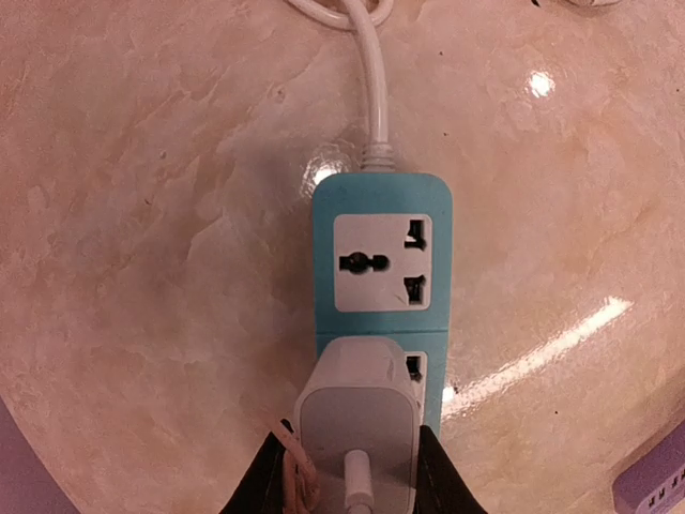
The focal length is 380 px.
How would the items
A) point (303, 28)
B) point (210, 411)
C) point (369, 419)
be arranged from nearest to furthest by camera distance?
1. point (369, 419)
2. point (303, 28)
3. point (210, 411)

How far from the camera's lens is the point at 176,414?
16.9 cm

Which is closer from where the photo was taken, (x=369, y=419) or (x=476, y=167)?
(x=369, y=419)

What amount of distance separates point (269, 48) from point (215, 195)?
0.227 feet

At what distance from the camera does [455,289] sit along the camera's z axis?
6.38 inches

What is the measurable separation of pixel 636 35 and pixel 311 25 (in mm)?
185

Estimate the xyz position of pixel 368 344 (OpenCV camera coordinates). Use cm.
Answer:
(0.8, 2.6, 11.1)

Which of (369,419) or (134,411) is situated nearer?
(369,419)

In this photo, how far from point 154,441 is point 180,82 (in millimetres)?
182

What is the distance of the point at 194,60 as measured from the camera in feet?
0.482

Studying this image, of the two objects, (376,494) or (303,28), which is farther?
(303,28)

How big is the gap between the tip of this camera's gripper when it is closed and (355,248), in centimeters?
6.3

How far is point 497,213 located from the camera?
0.518 feet

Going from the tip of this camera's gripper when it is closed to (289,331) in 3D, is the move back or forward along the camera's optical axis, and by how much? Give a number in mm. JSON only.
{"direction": "forward", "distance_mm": 69}

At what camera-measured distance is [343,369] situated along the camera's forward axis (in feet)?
0.284

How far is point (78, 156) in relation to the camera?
15.1cm

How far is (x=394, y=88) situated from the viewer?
150 millimetres

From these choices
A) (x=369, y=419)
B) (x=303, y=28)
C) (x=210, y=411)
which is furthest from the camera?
(x=210, y=411)

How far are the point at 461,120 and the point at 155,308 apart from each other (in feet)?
0.535

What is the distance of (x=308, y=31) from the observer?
0.480ft

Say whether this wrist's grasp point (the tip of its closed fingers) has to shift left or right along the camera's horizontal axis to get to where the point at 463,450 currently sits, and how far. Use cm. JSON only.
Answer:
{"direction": "right", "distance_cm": 6.2}

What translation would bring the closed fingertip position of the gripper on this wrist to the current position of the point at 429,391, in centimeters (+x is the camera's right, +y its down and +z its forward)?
(3.1, 0.0, 4.1)

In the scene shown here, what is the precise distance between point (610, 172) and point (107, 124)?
250mm

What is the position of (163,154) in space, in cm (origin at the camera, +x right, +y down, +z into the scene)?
(-8.1, -4.6, 15.2)

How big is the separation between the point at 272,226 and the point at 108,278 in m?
0.087

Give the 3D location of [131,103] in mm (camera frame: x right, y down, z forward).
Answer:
(-100, -73, 149)

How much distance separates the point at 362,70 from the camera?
0.489 ft
